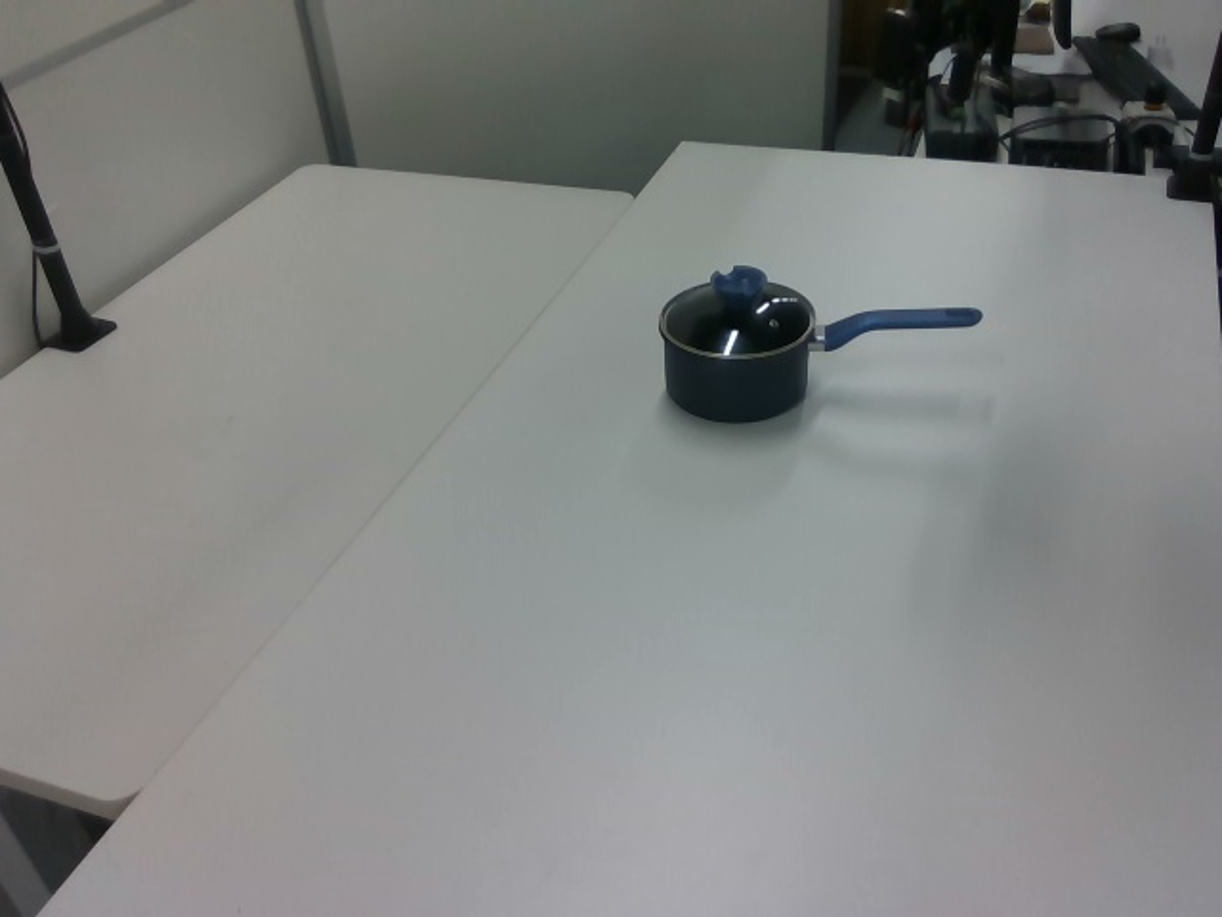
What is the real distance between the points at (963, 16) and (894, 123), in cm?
10.4
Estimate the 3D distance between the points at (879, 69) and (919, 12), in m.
0.056
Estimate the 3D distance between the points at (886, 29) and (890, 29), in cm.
0.4
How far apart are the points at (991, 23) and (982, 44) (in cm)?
2.1
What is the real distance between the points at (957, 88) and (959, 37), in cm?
6.7
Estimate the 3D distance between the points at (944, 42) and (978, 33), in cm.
4.3
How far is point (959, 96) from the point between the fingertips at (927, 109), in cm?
4.4
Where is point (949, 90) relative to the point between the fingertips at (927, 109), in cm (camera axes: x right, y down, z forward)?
2.8, -2.5, 2.3
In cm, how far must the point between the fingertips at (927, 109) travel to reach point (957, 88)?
4.4
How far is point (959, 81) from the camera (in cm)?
109.3
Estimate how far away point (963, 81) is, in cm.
109.0
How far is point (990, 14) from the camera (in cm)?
105.7
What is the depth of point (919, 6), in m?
0.999
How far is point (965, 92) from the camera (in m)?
1.094
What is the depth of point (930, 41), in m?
1.015
